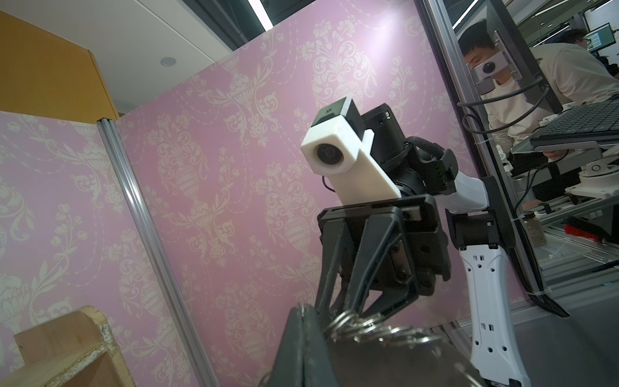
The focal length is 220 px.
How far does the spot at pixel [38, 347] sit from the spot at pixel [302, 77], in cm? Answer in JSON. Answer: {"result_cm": 73.1}
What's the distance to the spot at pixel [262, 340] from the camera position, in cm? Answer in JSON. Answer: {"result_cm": 74.7}
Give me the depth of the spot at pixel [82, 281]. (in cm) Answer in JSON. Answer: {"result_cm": 54.6}
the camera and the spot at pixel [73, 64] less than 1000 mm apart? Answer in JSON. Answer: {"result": false}
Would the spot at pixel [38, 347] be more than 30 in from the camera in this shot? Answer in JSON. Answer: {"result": false}
